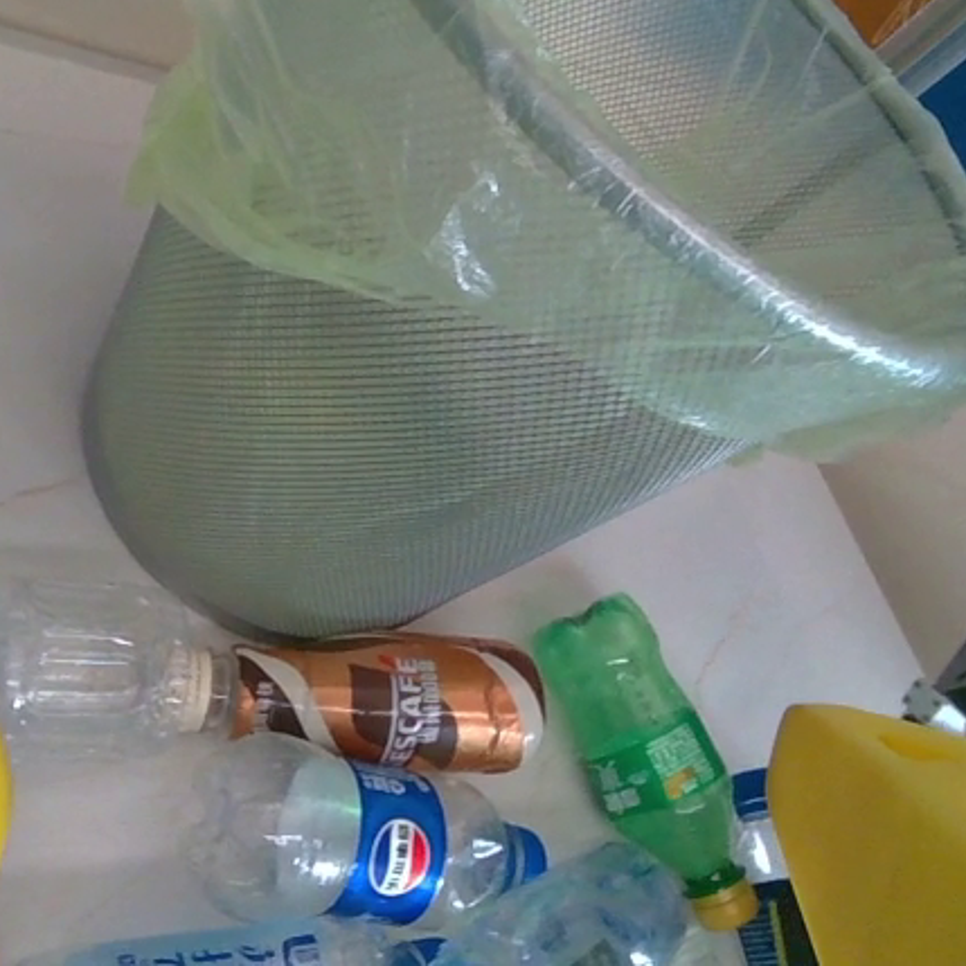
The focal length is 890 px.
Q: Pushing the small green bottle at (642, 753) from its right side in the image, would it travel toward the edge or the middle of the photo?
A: the middle
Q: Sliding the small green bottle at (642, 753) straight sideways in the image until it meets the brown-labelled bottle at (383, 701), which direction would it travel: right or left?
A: left
